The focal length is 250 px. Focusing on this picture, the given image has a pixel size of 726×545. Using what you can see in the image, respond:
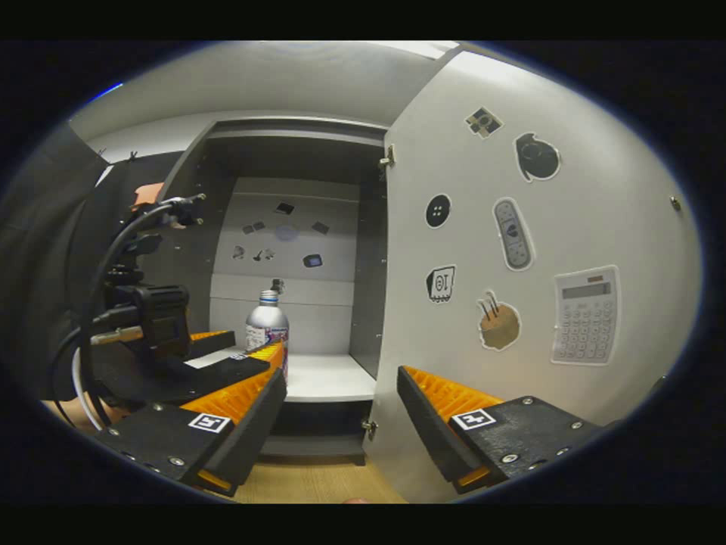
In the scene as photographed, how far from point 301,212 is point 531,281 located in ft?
2.04

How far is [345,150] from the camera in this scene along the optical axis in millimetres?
456

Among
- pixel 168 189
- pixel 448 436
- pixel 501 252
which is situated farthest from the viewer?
pixel 168 189

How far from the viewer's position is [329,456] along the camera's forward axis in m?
0.38

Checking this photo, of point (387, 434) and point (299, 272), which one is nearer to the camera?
point (387, 434)

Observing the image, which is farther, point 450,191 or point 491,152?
point 450,191

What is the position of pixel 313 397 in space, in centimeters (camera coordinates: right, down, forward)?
(-7.3, 22.3, 32.4)

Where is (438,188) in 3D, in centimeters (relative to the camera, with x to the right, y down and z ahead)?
(8.1, -10.0, 23.2)

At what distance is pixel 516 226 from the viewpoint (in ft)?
0.43

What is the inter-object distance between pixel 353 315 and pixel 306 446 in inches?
15.87

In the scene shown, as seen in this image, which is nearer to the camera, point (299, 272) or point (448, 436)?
point (448, 436)

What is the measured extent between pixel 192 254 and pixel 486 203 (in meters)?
0.50

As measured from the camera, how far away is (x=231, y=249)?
0.56m

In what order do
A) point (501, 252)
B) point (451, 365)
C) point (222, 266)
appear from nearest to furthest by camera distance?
point (501, 252) < point (451, 365) < point (222, 266)

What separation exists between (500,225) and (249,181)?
2.211 feet

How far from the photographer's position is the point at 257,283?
0.58 metres

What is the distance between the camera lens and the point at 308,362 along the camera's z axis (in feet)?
1.67

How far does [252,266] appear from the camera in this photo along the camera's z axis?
580 mm

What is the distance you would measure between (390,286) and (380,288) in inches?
3.13

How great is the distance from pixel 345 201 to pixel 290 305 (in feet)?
1.23

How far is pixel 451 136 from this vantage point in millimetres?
201

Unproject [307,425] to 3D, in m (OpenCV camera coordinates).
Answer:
(-0.135, 0.457, 0.504)

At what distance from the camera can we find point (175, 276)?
0.33m
